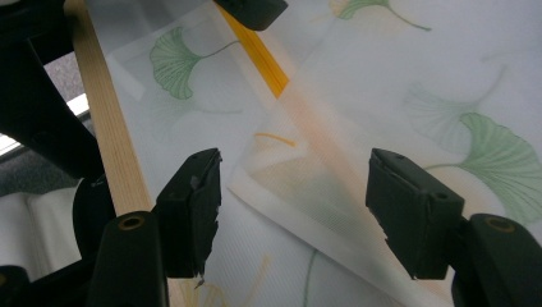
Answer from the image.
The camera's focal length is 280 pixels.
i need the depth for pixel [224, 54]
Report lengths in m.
0.180m
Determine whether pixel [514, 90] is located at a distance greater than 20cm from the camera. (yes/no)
no
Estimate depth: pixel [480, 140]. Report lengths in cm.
13.5cm
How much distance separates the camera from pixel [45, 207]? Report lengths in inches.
10.6in
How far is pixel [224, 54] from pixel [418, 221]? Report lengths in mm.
153mm
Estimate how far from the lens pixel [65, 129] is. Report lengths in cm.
31.9cm
